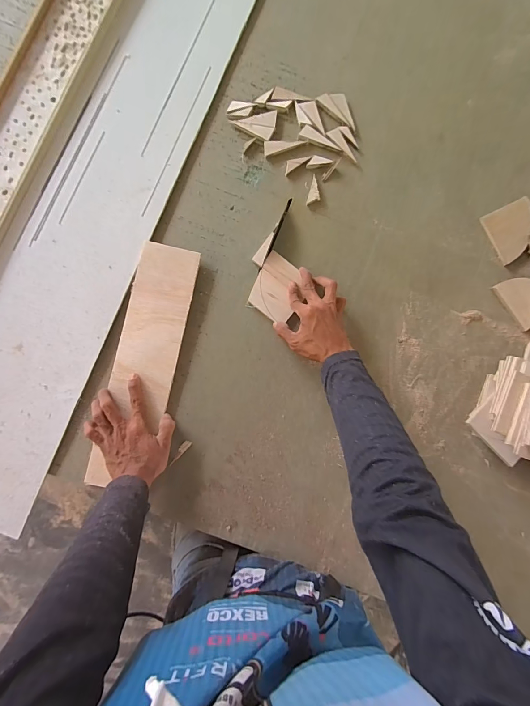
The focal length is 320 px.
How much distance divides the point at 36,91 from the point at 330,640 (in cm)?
92.4

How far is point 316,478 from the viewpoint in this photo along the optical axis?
1.823 feet

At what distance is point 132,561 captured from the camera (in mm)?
394

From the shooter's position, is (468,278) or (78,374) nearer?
(78,374)

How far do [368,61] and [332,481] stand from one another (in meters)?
0.78

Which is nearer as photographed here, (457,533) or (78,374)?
(457,533)

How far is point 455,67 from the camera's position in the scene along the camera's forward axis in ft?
2.06

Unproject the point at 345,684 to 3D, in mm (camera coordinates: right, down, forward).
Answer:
(62, 253, 246)

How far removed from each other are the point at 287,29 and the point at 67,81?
1.341ft

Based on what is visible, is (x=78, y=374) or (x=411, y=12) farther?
(x=411, y=12)

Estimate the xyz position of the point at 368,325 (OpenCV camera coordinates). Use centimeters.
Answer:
(18.8, -5.1, 58.7)

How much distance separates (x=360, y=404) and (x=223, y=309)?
0.28m

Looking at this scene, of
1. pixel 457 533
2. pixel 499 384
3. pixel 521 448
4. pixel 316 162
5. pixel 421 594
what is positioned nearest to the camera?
pixel 421 594

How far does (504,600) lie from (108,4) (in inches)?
48.47

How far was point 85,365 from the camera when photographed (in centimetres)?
54.3

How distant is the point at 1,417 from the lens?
0.53 metres

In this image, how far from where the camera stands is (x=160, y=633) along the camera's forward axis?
0.35 m

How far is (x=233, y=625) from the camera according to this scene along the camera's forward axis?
34.8cm

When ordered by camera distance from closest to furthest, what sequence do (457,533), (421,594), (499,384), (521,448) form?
1. (421,594)
2. (457,533)
3. (521,448)
4. (499,384)

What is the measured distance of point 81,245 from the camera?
54.7 cm

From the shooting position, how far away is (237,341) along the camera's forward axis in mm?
570

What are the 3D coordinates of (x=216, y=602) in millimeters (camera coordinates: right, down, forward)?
(-58, 302, 390)

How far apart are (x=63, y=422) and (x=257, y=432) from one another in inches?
12.69
